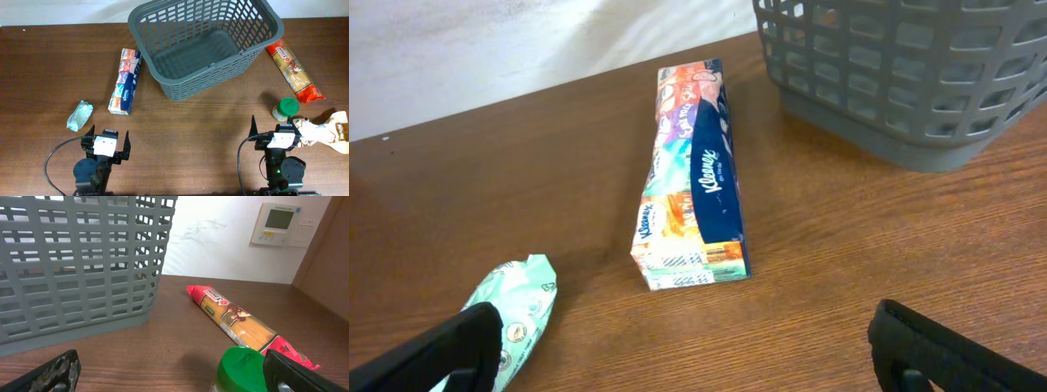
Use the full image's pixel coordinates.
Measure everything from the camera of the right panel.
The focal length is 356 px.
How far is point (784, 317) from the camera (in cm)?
23.3
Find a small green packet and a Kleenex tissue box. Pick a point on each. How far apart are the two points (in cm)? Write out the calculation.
Small green packet: at (513, 316), depth: about 8.7 cm
Kleenex tissue box: at (692, 179), depth: about 25.7 cm
Offset in the image plane: about 6.0 cm
Depth offset = 25.7 - 8.7 = 17.0 cm
Total distance = sqrt(offset in the image plane^2 + depth offset^2) = sqrt(6.0^2 + 17.0^2) = 18.0 cm
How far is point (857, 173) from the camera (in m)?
0.310
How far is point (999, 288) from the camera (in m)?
0.218
